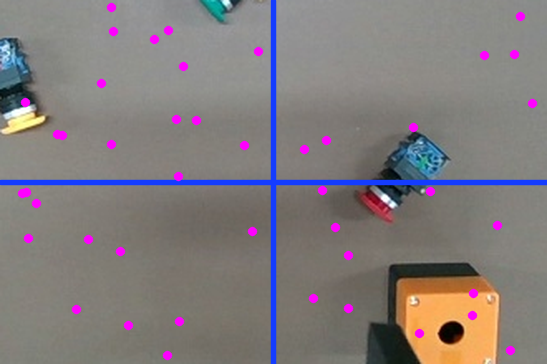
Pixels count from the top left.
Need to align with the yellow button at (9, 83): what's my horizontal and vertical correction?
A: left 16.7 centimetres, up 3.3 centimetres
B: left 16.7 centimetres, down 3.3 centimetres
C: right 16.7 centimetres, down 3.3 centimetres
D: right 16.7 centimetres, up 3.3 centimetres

A

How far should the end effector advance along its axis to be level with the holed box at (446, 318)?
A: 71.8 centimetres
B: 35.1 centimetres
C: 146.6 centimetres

B

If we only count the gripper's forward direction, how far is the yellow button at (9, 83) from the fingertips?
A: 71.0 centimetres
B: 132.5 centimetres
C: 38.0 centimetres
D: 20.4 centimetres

C

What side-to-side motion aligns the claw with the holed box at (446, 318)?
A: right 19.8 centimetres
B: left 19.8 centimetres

A

